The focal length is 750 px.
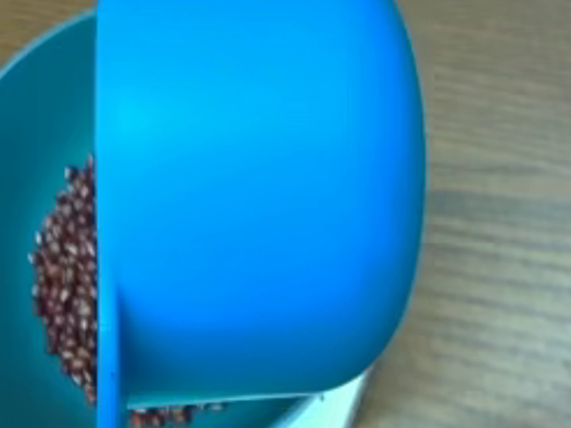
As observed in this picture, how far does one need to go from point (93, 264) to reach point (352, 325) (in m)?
0.207

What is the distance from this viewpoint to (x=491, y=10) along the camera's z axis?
0.349 m

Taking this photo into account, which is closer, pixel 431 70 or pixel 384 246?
pixel 384 246

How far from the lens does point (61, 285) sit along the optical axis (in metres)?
0.297

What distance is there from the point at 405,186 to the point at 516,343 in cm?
22.3

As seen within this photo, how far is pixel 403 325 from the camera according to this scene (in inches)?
12.57

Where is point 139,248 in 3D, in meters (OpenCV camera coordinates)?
(-0.018, 0.004, 0.093)

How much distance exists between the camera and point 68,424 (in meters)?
0.267

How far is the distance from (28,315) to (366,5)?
23.4 cm

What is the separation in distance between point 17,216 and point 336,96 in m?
0.236

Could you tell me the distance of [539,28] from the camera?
1.122ft

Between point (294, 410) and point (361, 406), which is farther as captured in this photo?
point (361, 406)

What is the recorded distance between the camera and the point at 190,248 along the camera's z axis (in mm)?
95

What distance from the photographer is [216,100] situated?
95mm

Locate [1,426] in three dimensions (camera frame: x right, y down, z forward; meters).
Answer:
(-0.096, 0.073, 0.241)

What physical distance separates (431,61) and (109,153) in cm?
27.7

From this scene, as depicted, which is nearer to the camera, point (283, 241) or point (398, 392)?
point (283, 241)

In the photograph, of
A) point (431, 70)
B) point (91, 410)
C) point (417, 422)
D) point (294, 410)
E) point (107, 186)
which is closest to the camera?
point (107, 186)

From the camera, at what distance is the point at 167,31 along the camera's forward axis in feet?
0.319

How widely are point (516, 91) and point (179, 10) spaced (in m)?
0.262

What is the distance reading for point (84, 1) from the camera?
0.402 m

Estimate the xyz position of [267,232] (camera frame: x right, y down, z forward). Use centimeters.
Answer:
(-0.3, 0.2, 9.7)

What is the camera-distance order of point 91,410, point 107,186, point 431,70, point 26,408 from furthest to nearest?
point 431,70 > point 91,410 > point 26,408 > point 107,186
